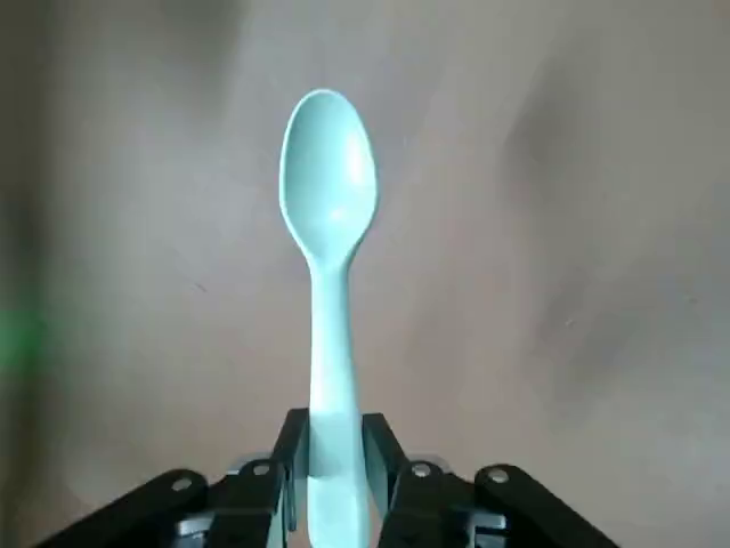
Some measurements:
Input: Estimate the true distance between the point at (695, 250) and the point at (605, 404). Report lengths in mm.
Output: 80 mm
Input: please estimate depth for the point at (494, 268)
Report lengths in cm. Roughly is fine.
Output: 21 cm
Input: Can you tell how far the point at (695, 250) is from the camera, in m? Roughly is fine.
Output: 0.17 m
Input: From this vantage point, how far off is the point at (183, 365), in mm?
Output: 312 mm
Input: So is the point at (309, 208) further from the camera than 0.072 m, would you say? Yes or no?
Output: yes
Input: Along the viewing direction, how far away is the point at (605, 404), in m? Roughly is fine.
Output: 0.21 m
